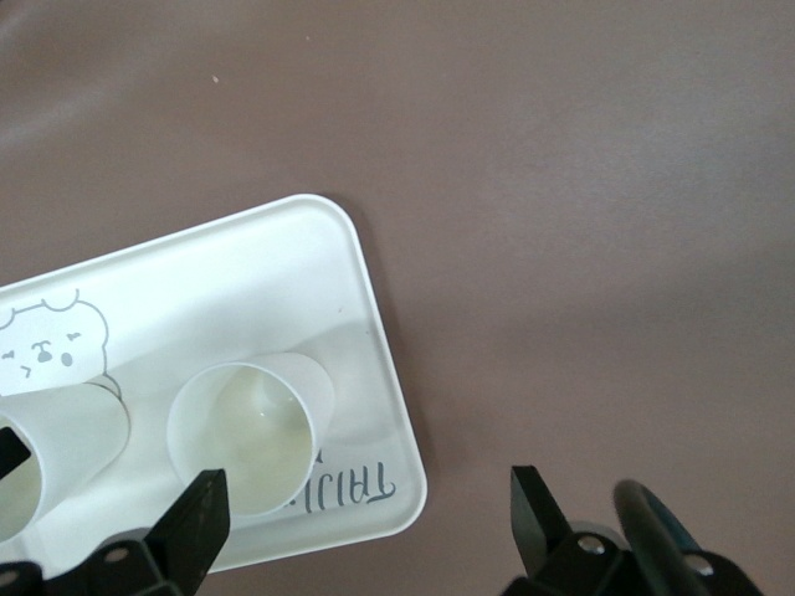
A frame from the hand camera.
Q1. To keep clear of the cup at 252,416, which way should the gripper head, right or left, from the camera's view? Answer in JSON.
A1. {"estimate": "right"}

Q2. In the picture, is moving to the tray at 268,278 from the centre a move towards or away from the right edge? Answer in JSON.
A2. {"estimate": "away from"}

